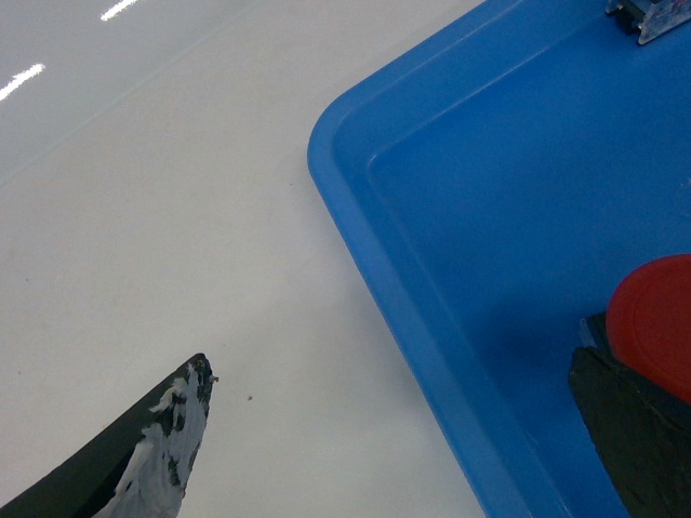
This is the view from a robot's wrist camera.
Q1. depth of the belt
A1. not visible

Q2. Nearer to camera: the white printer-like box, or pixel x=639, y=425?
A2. no white printer-like box visible

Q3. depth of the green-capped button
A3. not in this picture

